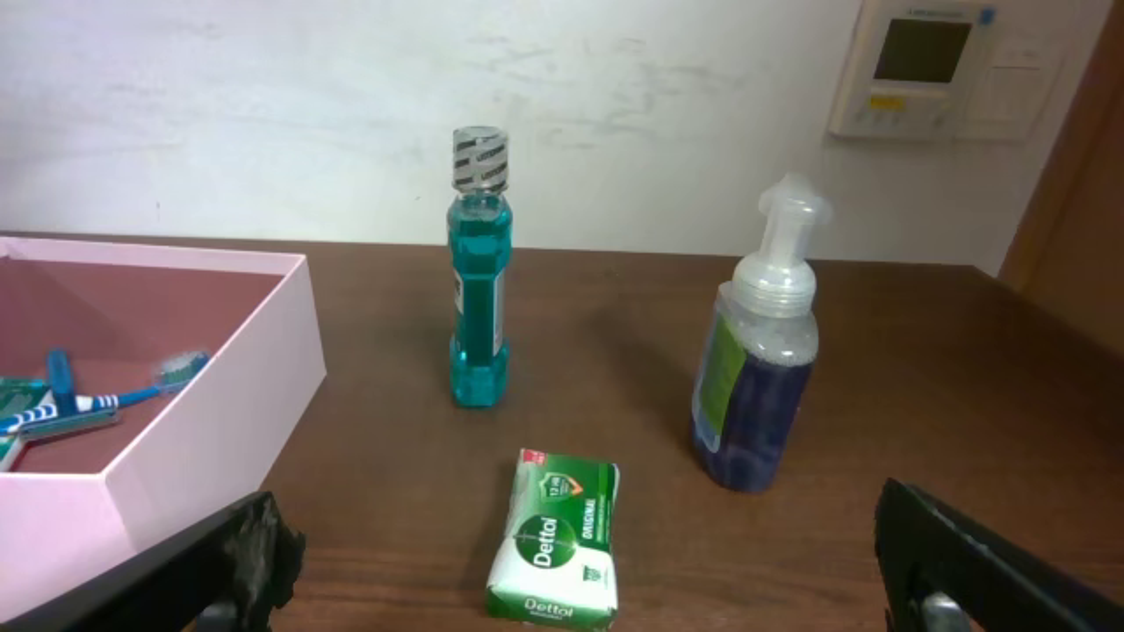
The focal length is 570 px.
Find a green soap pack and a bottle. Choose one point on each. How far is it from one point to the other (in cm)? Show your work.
Green soap pack: pixel (552, 580), depth ≈ 24.3 cm
Bottle: pixel (763, 344), depth ≈ 29.4 cm
Difference in the image plane ≈ 14.6 cm
Depth difference = 29.4 - 24.3 = 5.1 cm
Distance = √(difference in the image plane² + depth difference²) = √(14.6² + 5.1²) = 15.5 cm
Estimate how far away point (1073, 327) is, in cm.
58.4
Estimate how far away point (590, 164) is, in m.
0.59
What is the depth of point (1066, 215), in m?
0.60
